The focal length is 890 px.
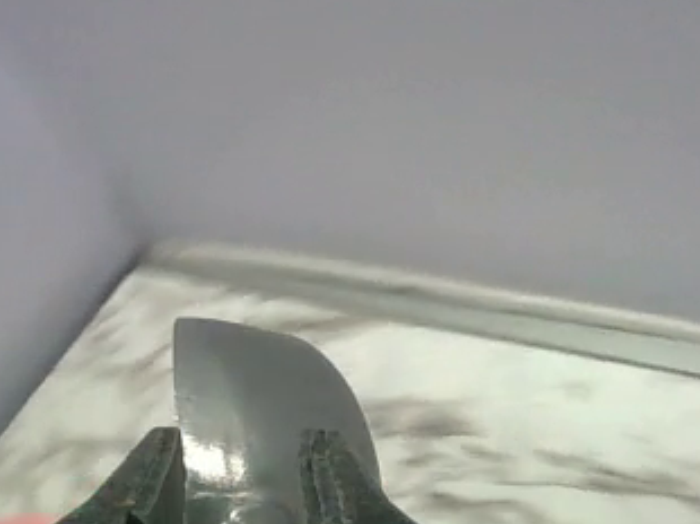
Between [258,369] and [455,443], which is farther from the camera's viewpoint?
[455,443]

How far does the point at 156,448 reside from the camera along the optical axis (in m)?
0.129

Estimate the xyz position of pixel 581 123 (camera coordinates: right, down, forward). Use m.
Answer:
(0.120, -0.072, 0.482)

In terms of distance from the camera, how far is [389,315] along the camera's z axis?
0.667 meters

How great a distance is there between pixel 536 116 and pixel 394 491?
24.1cm

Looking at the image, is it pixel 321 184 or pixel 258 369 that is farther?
pixel 321 184

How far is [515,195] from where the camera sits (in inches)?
21.88

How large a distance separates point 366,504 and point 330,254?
0.636 meters

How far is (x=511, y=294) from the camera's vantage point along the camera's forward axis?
0.629 metres

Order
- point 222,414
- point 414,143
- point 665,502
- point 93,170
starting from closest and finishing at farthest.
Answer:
point 222,414 → point 665,502 → point 414,143 → point 93,170

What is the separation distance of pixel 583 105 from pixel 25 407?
564 millimetres

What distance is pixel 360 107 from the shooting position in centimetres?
57.0

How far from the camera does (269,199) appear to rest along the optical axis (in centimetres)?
72.7

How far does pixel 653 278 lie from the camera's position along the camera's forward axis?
21.53 inches

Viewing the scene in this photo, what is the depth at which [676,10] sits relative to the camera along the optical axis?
1.319 ft

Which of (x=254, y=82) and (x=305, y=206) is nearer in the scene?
(x=254, y=82)

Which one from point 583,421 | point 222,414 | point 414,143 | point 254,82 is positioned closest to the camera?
point 222,414

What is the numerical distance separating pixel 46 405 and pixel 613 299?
0.494 metres

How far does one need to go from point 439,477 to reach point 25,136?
498 mm

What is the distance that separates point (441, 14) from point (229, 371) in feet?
1.104

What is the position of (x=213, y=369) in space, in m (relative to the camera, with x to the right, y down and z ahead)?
(-0.028, 0.022, 0.182)

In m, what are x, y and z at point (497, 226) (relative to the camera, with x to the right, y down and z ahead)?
(0.095, -0.022, 0.590)

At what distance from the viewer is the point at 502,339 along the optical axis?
604 mm
